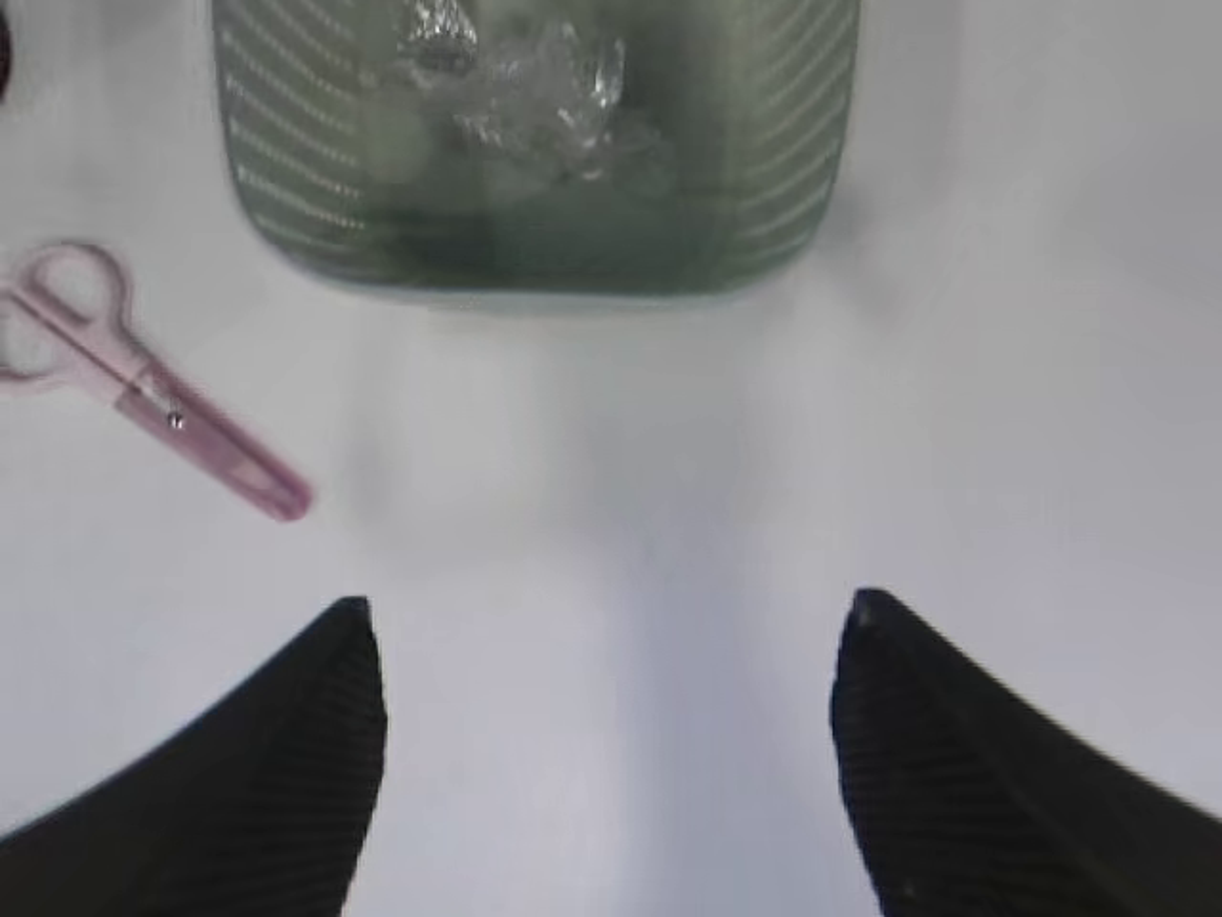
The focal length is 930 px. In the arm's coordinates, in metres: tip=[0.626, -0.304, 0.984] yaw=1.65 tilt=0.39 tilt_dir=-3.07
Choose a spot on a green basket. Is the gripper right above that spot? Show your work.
Green basket: at (764, 191)
Where the gripper would land: (594, 479)
Error right in the picture ≈ 0.052 m
Error up in the picture ≈ 0.088 m
Picture right, in the arm's axes = (cos(yaw), sin(yaw)) = (cos(1.65), sin(1.65)) = (-0.079, 0.997)
Picture up, in the arm's axes = (-sin(yaw), cos(yaw)) = (-0.997, -0.079)
Move = error right × picture right + error up × picture up = 0.052 × (-0.079, 0.997) + 0.088 × (-0.997, -0.079) = (-0.092, 0.045) m
Target = tip + move = (0.626, -0.304) + (-0.092, 0.045) = (0.534, -0.259) m
Distance to move = √((-0.092)² + 0.045²) = 0.102 m
Lined up (within 0.02 m)? 0.102 ≥ 0.02, so no
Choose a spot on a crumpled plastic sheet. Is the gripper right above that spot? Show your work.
Crumpled plastic sheet: at (505, 79)
Where the gripper would land: (594, 479)
Error right in the picture ≈ -0.029 m
Error up in the picture ≈ 0.132 m
Picture right, in the arm's axes = (cos(yaw), sin(yaw)) = (cos(1.65), sin(1.65)) = (-0.079, 0.997)
Picture up, in the arm's axes = (-sin(yaw), cos(yaw)) = (-0.997, -0.079)
Move = error right × picture right + error up × picture up = -0.029 × (-0.079, 0.997) + 0.132 × (-0.997, -0.079) = (-0.129, -0.039) m
Target = tip + move = (0.626, -0.304) + (-0.129, -0.039) = (0.497, -0.343) m
Distance to move = √((-0.129)² + (-0.039)²) = 0.135 m
Lined up (within 0.02 m)? 0.135 ≥ 0.02, so no
